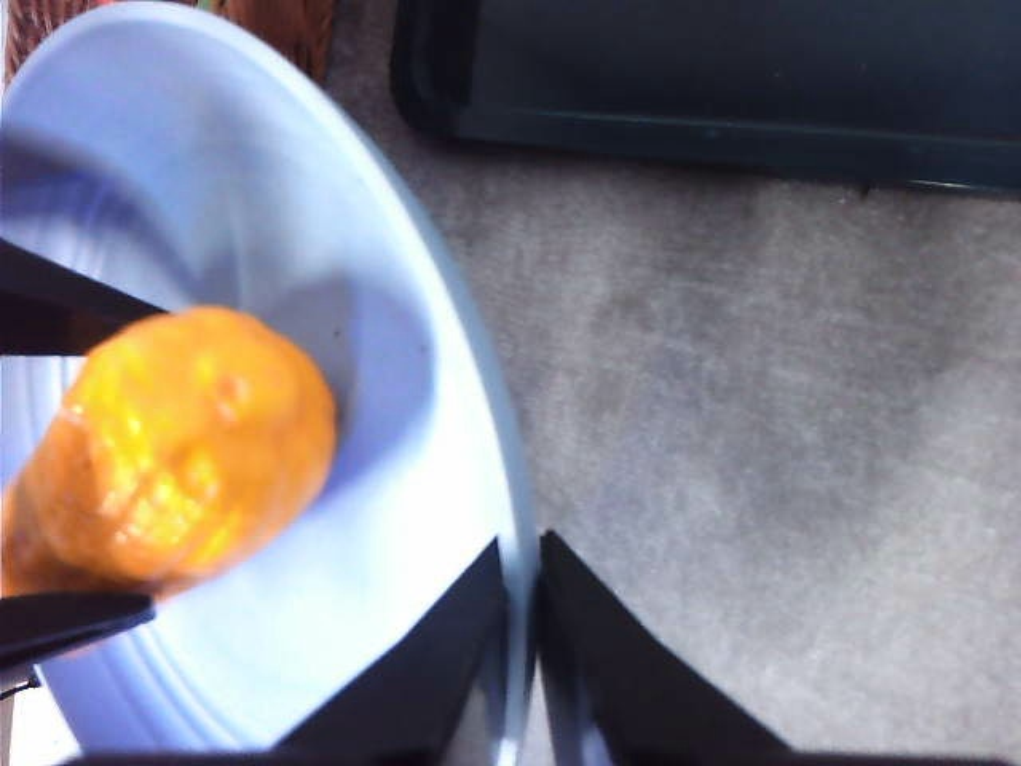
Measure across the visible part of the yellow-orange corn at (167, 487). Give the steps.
Actual size ≈ 5.3 cm
Opposite edges: (164, 597), (173, 315)
Size in the image = sqrt((173 - 164)^2 + (597 - 315)^2) = 282 px
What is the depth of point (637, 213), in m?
0.204
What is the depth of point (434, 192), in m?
0.253
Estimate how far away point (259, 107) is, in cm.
12.5
